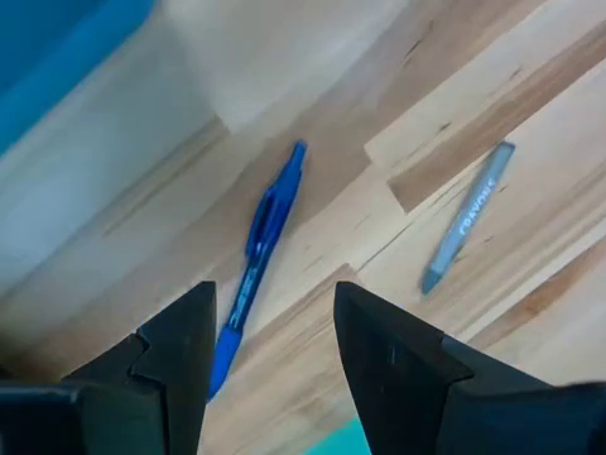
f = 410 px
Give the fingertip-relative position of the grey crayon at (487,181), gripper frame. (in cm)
11.7 cm right, 0.7 cm up and 11.3 cm forward from the fingertips.
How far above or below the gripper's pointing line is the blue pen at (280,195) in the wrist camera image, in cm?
Jog 0.4 cm up.
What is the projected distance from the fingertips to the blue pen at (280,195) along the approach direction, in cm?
Roughly 9.6 cm ahead of the tips.
